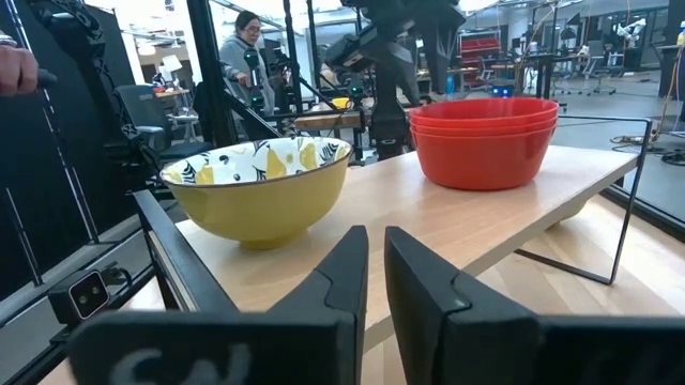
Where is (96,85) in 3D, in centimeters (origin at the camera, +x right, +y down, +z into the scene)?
(-47.2, -20.6, 66.1)

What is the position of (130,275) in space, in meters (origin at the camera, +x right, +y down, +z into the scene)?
(-0.298, 0.116, 0.484)

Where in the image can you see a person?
(230,54)

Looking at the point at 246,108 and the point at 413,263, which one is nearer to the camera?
the point at 413,263

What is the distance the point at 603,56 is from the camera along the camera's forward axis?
143.46 inches

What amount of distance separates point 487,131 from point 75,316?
17.44 inches

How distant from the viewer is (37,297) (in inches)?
75.01

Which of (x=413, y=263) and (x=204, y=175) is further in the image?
(x=204, y=175)

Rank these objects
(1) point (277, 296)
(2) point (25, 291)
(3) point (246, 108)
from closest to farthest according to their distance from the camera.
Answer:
(1) point (277, 296), (3) point (246, 108), (2) point (25, 291)

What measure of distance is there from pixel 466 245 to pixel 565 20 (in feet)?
14.777

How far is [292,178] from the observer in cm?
17.3

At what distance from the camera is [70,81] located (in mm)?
2168

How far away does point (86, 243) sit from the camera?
2273 millimetres

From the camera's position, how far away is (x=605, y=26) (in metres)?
3.570

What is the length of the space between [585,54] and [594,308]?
4358 mm

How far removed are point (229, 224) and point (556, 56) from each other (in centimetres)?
448.1

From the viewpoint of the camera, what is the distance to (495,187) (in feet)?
0.902

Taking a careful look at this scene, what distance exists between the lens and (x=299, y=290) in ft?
0.219
